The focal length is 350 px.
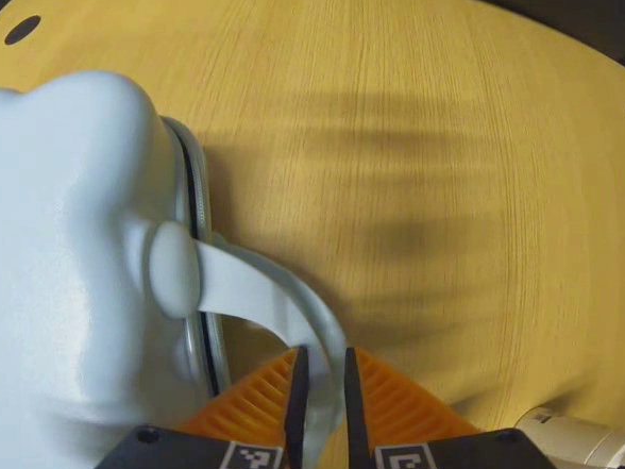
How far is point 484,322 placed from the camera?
254mm

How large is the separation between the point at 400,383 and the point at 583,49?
591 millimetres

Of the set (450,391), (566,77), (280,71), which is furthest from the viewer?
(566,77)

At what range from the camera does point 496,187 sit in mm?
279

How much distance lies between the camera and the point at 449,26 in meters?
0.304

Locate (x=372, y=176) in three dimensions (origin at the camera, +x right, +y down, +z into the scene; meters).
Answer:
(0.048, -0.053, 0.267)

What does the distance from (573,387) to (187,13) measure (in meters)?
0.627

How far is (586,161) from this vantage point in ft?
0.983

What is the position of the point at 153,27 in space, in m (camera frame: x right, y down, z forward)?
(-0.177, -0.253, 0.276)

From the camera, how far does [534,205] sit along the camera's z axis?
28.1 cm

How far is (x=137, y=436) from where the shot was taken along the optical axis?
65 mm

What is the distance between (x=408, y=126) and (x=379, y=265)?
0.142 meters

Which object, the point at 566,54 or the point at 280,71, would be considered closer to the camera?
the point at 280,71

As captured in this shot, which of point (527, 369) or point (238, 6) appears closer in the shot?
point (527, 369)

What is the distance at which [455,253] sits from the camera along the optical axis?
264mm

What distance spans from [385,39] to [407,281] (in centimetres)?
27.2

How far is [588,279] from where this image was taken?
277 millimetres

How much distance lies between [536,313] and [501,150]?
0.182 m

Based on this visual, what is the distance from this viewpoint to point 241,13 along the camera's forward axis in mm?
285

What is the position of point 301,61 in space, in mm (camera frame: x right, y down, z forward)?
(-12, -183, 280)

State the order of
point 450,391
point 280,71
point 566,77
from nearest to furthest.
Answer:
1. point 450,391
2. point 280,71
3. point 566,77

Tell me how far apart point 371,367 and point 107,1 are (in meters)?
0.516

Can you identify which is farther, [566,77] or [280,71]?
[566,77]
